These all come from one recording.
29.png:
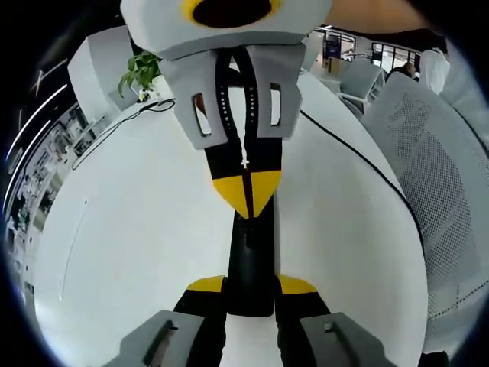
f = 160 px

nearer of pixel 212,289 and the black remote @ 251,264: Pixel 212,289
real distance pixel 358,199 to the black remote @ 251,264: 0.138 metres
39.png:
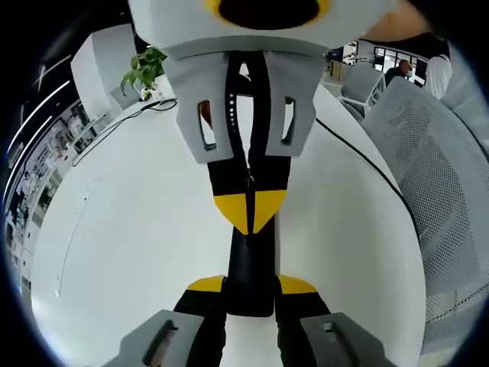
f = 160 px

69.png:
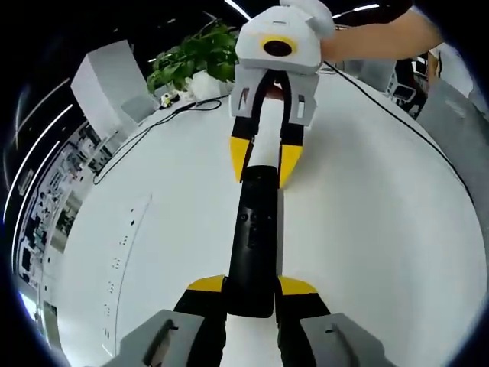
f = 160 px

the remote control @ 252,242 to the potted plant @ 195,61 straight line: 0.515 metres
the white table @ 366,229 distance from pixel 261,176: 0.131 metres
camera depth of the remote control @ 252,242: 0.130 metres
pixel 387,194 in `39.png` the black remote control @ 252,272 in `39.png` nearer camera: The black remote control @ 252,272 in `39.png`
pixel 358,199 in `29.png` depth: 0.160 metres
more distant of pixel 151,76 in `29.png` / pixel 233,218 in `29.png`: Pixel 151,76 in `29.png`
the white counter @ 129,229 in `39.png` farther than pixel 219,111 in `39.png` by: 0.075 metres
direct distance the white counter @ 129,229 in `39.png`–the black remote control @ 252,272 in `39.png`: 0.170 metres
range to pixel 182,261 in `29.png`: 0.141 metres
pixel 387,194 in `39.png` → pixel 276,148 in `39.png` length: 0.174 metres
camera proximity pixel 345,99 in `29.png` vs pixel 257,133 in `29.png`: Pixel 257,133 in `29.png`
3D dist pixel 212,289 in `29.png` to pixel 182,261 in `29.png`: 0.071 metres
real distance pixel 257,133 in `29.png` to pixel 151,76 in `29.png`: 0.553 metres
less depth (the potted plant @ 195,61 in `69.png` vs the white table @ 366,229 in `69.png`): The white table
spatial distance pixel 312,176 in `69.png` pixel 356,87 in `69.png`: 0.462 metres
